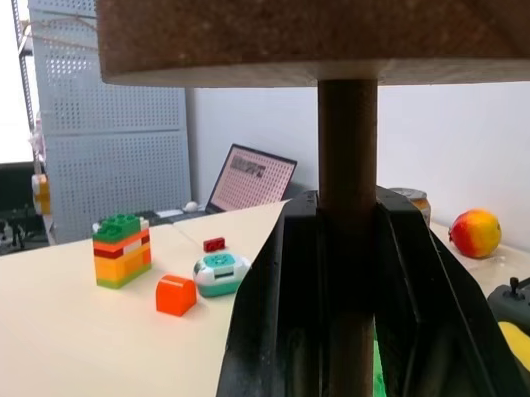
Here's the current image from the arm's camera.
Quick check: width of the orange block near (176, 295)? A rough figure will do.
4 centimeters
camera to the orange block near (176, 295) distance pls
A rough figure will do.
45 centimeters
